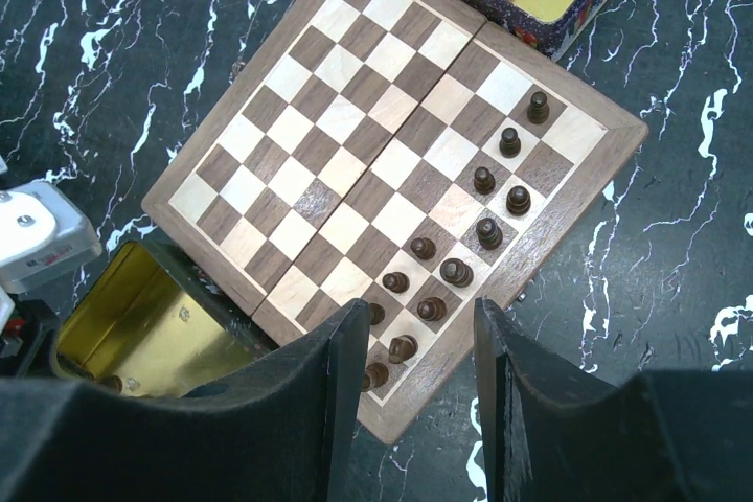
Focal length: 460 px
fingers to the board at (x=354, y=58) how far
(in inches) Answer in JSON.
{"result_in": 10.8}
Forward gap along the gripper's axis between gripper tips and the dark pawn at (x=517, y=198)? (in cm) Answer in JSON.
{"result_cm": 12.5}
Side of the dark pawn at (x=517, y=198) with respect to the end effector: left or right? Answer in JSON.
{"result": "right"}
